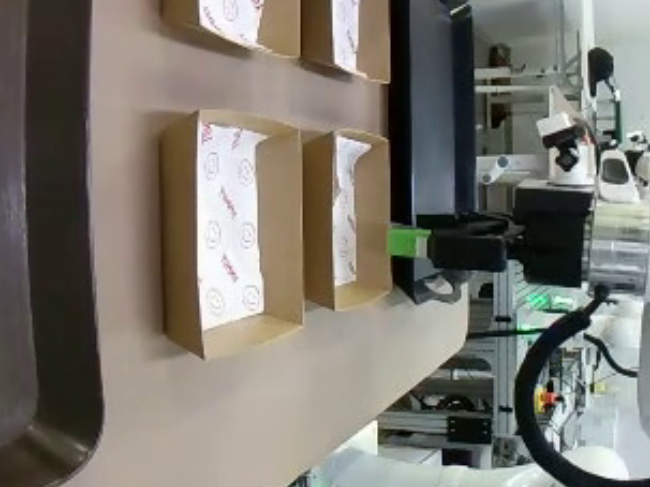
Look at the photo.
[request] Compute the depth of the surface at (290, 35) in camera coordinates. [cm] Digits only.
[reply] 57.6
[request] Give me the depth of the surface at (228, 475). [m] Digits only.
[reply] 0.510
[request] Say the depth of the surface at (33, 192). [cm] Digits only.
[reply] 34.6
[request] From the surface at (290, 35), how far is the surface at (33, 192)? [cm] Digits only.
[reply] 28.7
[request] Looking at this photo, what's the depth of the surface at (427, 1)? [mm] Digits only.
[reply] 904
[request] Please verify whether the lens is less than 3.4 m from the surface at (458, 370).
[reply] yes
